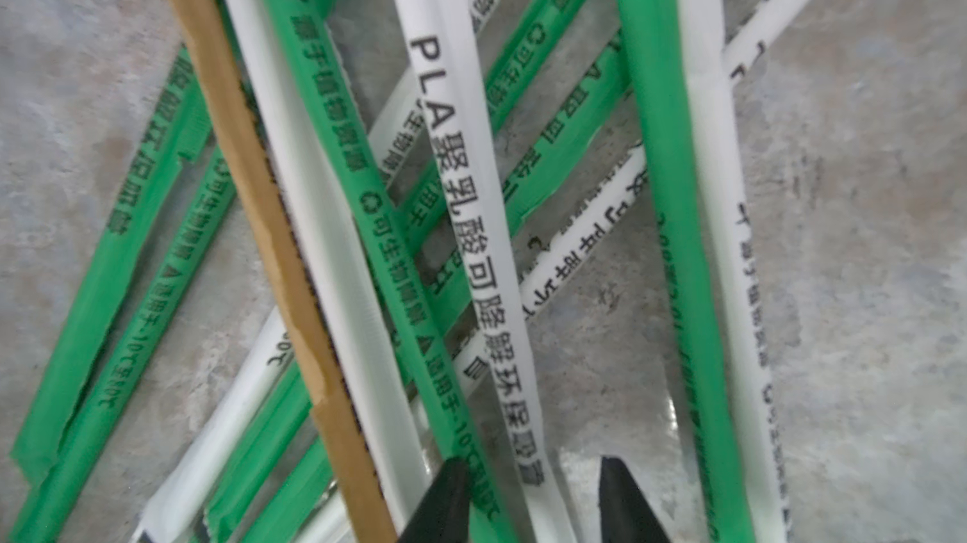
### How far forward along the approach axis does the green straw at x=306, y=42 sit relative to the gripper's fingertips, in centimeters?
2.5 centimeters

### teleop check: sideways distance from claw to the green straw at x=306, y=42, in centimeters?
left 4.5 centimeters

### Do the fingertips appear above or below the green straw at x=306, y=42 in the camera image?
below

